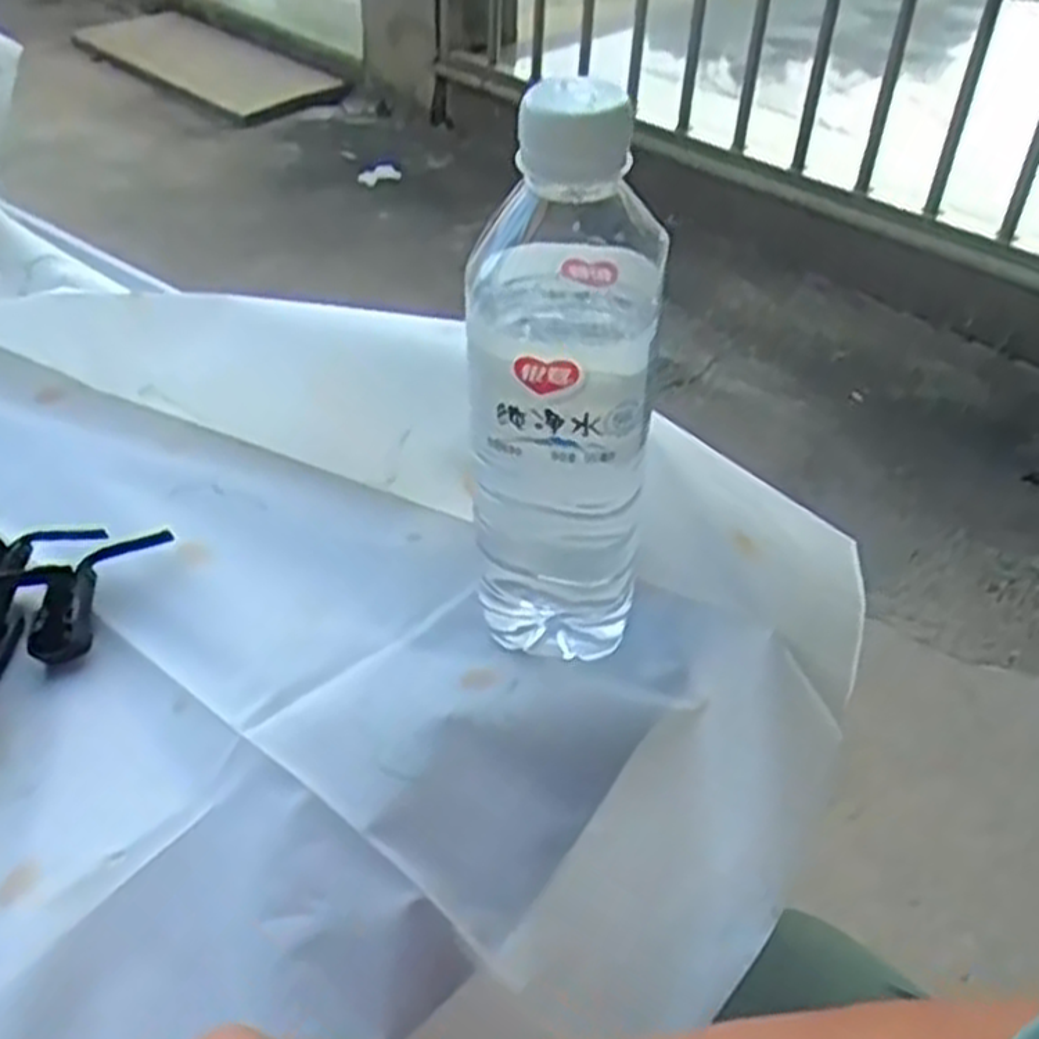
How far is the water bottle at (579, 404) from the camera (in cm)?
36.8
